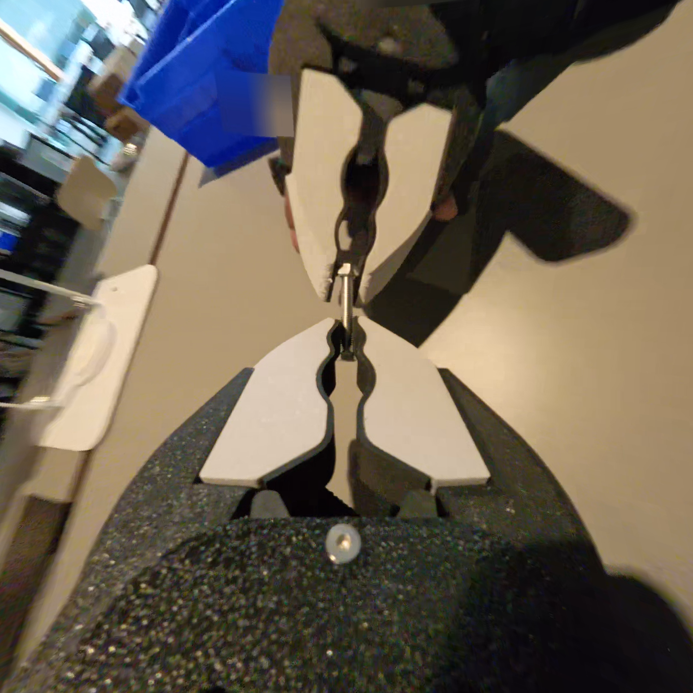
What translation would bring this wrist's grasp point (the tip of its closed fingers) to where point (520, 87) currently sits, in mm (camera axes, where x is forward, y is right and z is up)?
(59, 122, 171)

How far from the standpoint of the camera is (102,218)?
159.4 cm

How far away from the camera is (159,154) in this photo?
504 mm

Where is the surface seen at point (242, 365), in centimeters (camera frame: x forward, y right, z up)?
(24.3, -8.7, -1.6)

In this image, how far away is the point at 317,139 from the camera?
0.399 feet

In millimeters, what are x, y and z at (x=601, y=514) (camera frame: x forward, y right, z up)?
(119, 104, -69)

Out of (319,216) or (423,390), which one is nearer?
(423,390)

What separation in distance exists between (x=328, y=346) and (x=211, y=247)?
0.284 m

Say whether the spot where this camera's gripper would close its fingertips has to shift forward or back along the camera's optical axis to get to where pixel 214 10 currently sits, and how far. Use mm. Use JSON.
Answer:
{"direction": "forward", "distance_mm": 233}

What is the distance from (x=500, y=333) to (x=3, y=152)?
374.8 cm

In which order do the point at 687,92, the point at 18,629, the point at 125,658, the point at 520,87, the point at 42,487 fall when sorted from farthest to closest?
1. the point at 42,487
2. the point at 18,629
3. the point at 520,87
4. the point at 687,92
5. the point at 125,658

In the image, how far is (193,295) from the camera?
311mm

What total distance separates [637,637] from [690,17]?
12.20 inches

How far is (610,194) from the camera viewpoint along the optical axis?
155 millimetres

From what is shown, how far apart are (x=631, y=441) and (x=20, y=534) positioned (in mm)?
528

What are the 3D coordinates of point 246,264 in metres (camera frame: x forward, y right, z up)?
(0.286, -0.098, 0.081)

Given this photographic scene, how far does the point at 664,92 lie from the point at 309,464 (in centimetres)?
26.2

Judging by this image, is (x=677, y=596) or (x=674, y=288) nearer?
(x=677, y=596)

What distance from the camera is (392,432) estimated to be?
75 millimetres

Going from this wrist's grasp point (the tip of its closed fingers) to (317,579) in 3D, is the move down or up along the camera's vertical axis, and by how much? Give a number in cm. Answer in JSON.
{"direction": "down", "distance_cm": 4.6}

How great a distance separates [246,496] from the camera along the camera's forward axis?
2.41 inches

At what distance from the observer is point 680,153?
0.146 metres

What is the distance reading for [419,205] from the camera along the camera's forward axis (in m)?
0.130

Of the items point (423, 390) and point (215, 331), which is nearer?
point (423, 390)

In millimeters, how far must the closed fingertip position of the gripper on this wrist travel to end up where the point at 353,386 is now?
58

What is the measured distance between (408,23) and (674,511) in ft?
0.709

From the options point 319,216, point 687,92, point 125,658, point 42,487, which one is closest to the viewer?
point 125,658
